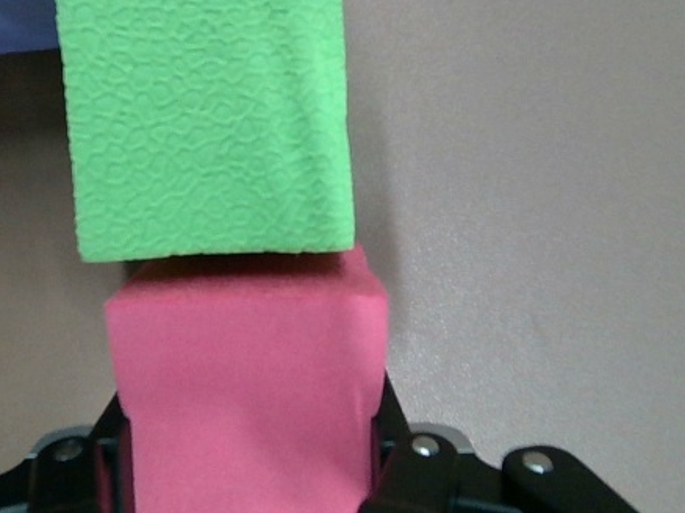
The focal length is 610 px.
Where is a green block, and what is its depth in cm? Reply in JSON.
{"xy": [207, 86], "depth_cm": 12.4}
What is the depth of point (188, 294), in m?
0.122
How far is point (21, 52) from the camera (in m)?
0.183
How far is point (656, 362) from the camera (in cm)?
19.0
